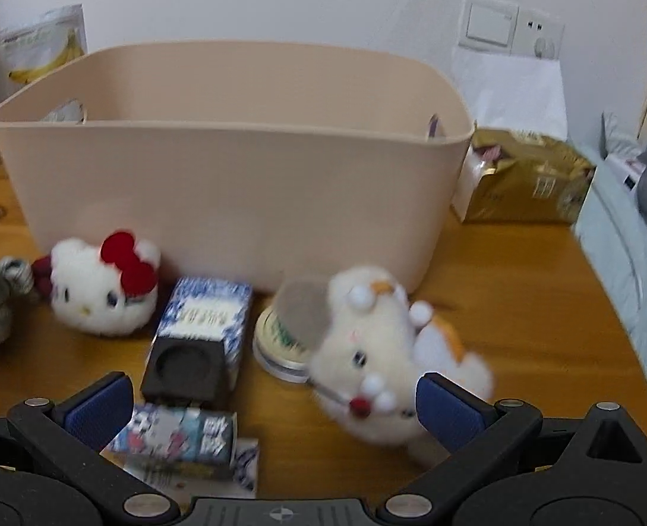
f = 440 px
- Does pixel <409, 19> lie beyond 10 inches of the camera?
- yes
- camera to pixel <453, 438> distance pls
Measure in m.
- In camera coordinates, pixel <453, 438> has a depth of 0.109 metres.
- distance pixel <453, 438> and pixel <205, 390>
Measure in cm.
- A string stretched from pixel <453, 438> to pixel <205, 390> would measure 10.3 centimetres.
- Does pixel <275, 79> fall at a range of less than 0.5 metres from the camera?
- yes
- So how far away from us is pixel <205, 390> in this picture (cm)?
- Pixel <205, 390> sits 17.0 centimetres from the camera.
